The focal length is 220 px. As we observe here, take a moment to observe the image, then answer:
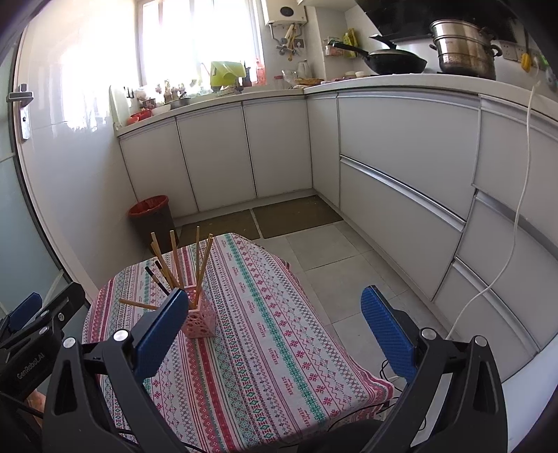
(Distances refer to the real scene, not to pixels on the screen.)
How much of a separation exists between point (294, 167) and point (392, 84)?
94.1cm

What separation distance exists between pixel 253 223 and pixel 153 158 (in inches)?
29.90

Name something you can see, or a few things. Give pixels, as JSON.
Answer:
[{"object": "white cable", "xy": [515, 223]}, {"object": "wok", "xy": [393, 62]}]

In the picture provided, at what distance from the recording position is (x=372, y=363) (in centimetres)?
53.0

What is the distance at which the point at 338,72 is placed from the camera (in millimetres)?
1274

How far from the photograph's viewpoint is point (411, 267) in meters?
0.675

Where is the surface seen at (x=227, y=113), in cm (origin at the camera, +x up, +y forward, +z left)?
(68.3, 110.5, 27.8)

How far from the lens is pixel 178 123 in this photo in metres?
1.053

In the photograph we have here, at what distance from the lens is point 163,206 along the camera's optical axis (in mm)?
1063

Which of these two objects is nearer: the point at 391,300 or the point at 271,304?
the point at 271,304

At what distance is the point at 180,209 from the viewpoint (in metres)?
1.334

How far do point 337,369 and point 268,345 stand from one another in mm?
149

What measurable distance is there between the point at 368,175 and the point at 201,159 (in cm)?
94.8

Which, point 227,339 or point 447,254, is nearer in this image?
point 227,339

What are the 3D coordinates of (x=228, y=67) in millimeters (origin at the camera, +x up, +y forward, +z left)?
(1135, 1152, 328)

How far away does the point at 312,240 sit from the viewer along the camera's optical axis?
44.09 inches

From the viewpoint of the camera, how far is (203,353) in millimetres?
384

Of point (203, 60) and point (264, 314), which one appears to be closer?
point (264, 314)
